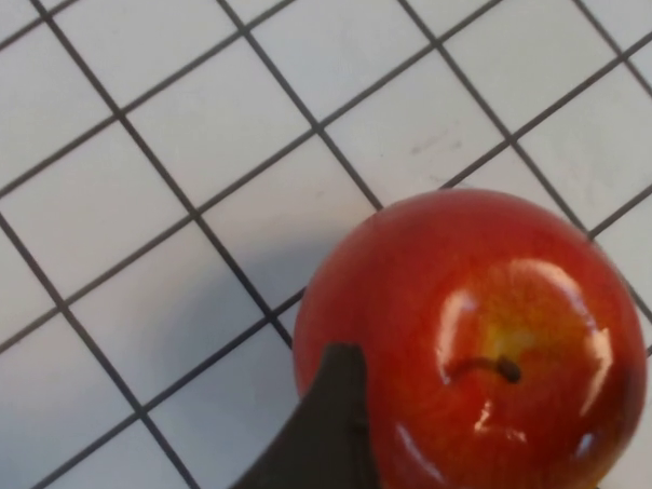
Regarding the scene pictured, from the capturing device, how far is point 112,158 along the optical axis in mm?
205

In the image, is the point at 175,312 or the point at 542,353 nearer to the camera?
the point at 542,353

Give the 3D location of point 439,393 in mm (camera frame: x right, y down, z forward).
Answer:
(20, 26, 112)

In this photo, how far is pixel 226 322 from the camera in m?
0.201

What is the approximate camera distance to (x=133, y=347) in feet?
0.651

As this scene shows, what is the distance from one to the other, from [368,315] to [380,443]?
0.074 ft

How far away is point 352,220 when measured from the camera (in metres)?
0.206

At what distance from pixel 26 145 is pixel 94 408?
0.085m

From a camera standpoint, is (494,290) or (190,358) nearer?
(494,290)

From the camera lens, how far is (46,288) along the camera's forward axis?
0.654 ft

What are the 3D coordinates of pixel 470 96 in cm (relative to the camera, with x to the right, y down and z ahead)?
(4.6, -4.8, 21.3)

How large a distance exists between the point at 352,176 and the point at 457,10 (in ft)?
0.213

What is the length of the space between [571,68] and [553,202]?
45 mm

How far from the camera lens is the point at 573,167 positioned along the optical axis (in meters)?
0.212

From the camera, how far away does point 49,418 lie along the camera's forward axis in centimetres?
19.5

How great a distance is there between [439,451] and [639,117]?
153mm

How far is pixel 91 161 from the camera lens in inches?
8.07

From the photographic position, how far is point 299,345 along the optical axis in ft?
0.455

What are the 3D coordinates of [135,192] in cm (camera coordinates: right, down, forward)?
(-6.0, -1.6, 20.4)

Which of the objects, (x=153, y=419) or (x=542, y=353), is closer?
(x=542, y=353)
